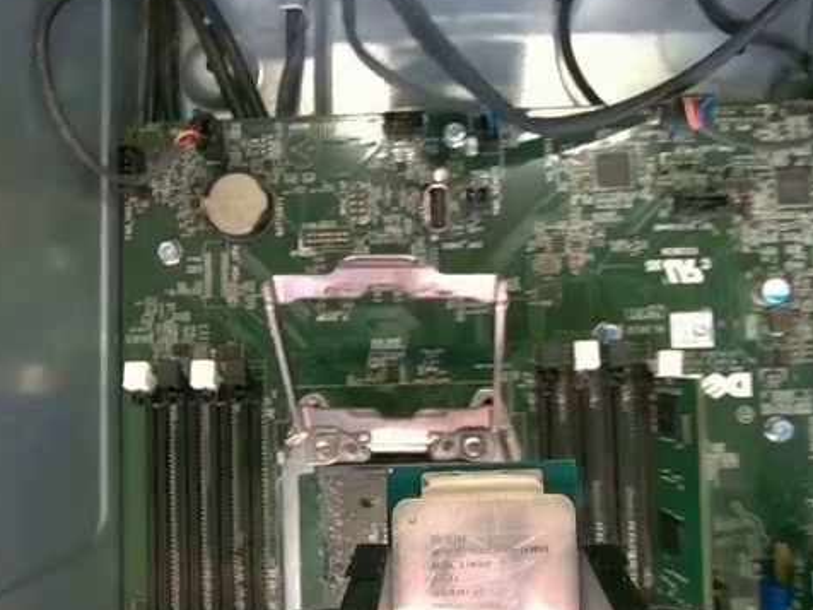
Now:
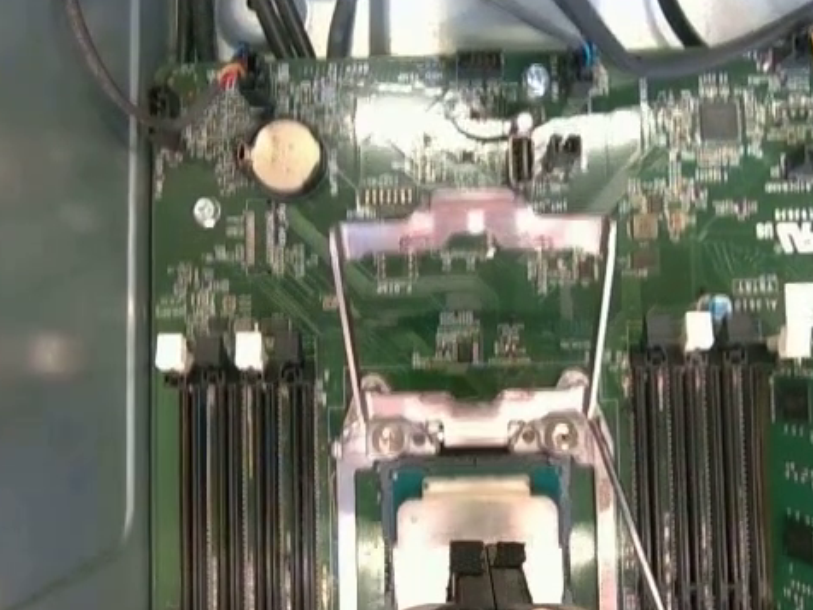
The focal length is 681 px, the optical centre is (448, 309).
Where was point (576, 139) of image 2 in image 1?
[486, 190]
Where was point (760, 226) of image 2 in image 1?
[650, 261]
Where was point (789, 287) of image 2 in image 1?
[674, 315]
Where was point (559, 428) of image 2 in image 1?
[470, 439]
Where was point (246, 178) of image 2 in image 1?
[204, 223]
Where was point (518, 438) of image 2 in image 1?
[437, 446]
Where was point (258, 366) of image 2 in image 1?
[212, 387]
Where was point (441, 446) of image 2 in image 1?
[371, 454]
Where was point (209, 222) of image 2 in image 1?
[171, 262]
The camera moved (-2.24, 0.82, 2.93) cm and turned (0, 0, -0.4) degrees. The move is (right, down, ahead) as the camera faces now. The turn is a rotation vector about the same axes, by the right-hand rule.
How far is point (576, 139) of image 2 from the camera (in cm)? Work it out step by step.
In image 1: (486, 190)
Lens distortion: small
Without the rotation = (486, 190) rotated by (0, 0, 0.4) degrees = (487, 190)
Parallax in x = 487 - 576 = -89 px
Pixels from centre = 487 - 448 = 39 px
Depth = (focal length * move right - pixels from centre * move ahead) / parallax = (681 * (-2.24) - 39 * 2.93) / (-89) = (-1525.44 - 114.27) / (-89) = -1639.71 / (-89) = 18.4 cm
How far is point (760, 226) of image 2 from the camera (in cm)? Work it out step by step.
In image 1: (650, 261)
Lens distortion: small
Without the rotation = (650, 261) rotated by (0, 0, 0.4) degrees = (650, 262)
Parallax in x = 650 - 760 = -110 px
Pixels from centre = 650 - 448 = 202 px
Depth = (focal length * move right - pixels from centre * move ahead) / parallax = (681 * (-2.24) - 202 * 2.93) / (-110) = (-1525.44 - 591.86) / (-110) = -2117.3 / (-110) = 19.2 cm
